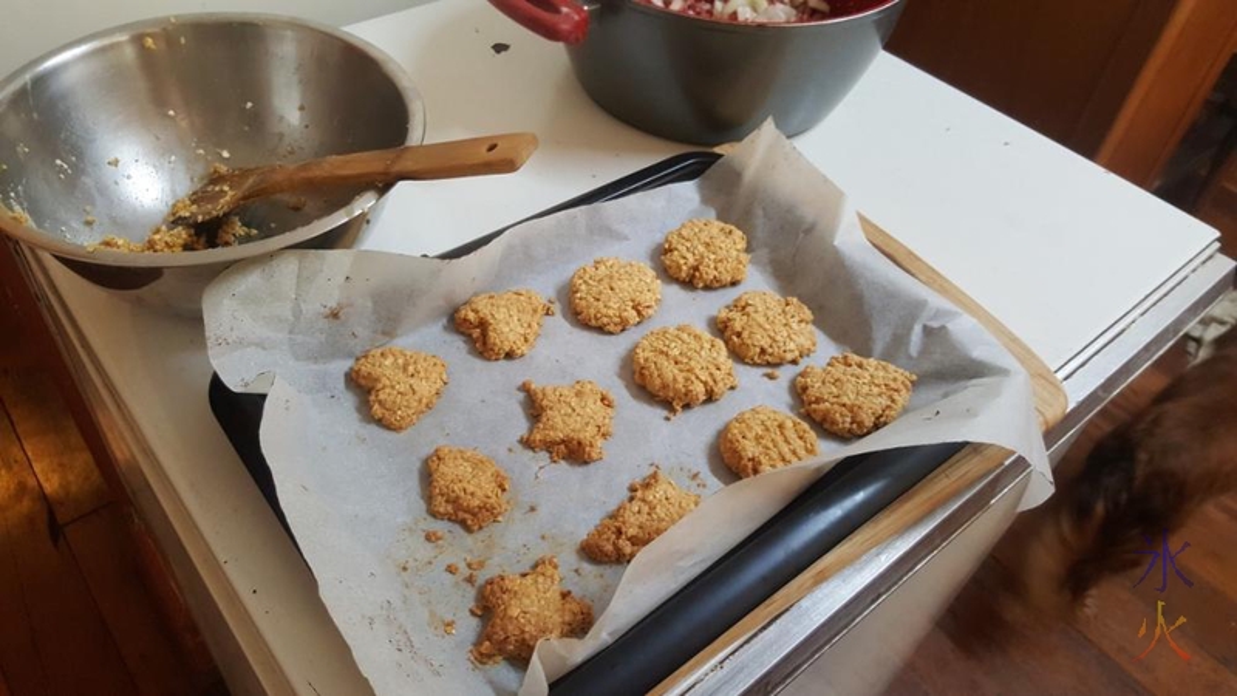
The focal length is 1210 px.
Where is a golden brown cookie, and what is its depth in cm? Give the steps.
Position in the image: (528, 613)
Edges: (472, 650), (569, 591)
Apparent size = √((569 - 472)² + (650 - 591)²) = 114 px
Physical size ≈ 6.0 cm
Depth = focal length · physical size / apparent size = 1210 · 6.0 / 114 = 63.7 cm
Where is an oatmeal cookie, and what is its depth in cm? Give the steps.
Position in the image: (854, 393)
Edges: (800, 396), (909, 392)
Apparent size = √((909 - 800)² + (396 - 392)²) = 109 px
Physical size ≈ 6.8 cm
Depth = focal length · physical size / apparent size = 1210 · 6.8 / 109 = 75.5 cm
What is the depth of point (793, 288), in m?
0.829
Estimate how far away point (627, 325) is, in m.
0.791
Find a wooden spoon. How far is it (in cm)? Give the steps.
Position in the image: (354, 174)
Edges: (172, 208), (534, 143)
Apparent size = √((534 - 172)² + (208 - 143)²) = 368 px
Physical size ≈ 22.6 cm
Depth = focal length · physical size / apparent size = 1210 · 22.6 / 368 = 74.3 cm
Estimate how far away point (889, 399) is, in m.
0.742
